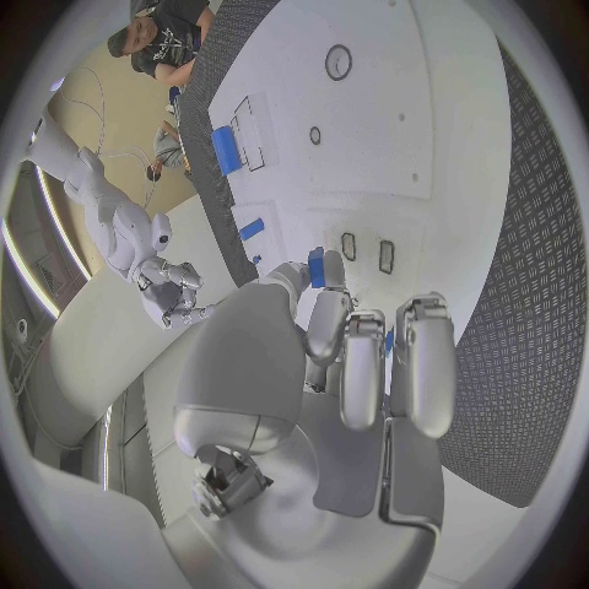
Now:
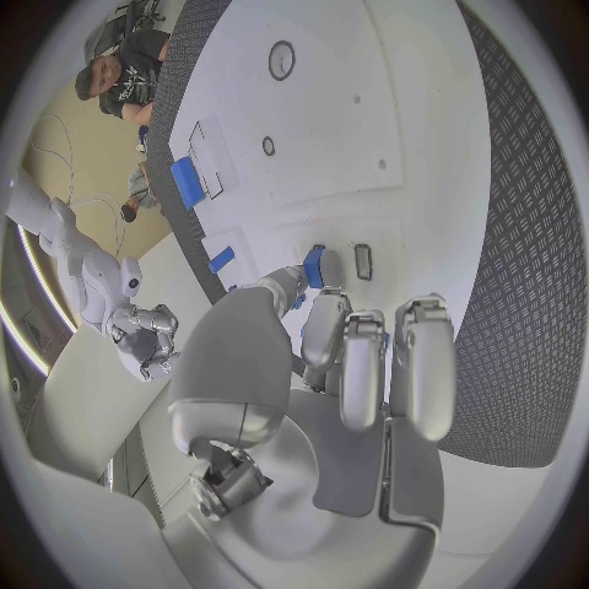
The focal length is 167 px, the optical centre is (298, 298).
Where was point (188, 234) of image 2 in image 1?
[215, 200]
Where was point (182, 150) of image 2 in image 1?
[224, 119]
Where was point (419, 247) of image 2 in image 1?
[436, 255]
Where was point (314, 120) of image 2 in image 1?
[361, 124]
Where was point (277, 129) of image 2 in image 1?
[326, 122]
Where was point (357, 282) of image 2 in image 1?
[378, 274]
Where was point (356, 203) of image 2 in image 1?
[387, 204]
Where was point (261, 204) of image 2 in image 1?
[300, 185]
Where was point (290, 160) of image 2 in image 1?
[333, 153]
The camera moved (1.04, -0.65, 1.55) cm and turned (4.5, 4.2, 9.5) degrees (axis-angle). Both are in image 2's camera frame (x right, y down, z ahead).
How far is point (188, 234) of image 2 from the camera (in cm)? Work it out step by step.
In image 1: (215, 200)
Lens distortion: too large to triangulate
Depth by eye ≈ 38.7 cm
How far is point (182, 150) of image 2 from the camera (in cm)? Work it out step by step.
In image 1: (224, 119)
Lens distortion: too large to triangulate
Depth by eye ≈ 18.7 cm
